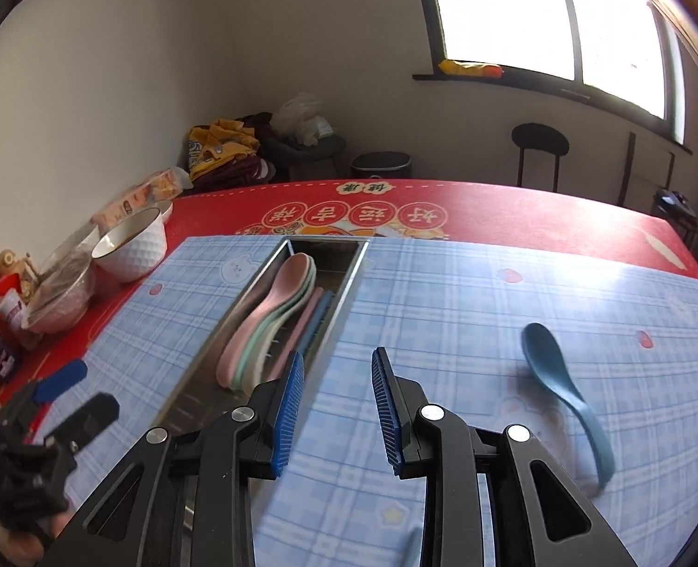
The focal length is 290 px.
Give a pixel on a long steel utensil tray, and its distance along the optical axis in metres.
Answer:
(251,288), 0.249 metres

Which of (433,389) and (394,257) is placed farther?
(394,257)

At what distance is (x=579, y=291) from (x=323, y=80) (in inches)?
46.62

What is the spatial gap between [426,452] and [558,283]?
0.283 meters

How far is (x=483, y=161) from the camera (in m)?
1.023

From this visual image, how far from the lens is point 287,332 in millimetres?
250

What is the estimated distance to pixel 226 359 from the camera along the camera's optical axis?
8.21 inches

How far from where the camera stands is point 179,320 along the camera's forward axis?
28.8 cm

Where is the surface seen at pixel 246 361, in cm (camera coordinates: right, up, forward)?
(-8.2, -6.2, 21.4)

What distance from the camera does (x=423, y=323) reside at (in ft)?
0.797

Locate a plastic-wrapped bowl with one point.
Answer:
(61, 290)

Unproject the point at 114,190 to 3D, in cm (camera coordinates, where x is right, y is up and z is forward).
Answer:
(-67.5, 28.0, 59.7)

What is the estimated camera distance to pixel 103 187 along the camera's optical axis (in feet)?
1.819

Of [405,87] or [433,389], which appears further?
[405,87]

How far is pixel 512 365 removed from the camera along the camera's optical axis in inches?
7.71

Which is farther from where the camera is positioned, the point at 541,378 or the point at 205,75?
the point at 205,75

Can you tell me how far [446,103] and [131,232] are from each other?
1.124m

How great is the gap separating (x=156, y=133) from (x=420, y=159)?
1017 mm

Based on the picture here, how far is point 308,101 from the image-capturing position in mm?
888

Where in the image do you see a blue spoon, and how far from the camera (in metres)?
[558,382], 0.163 metres
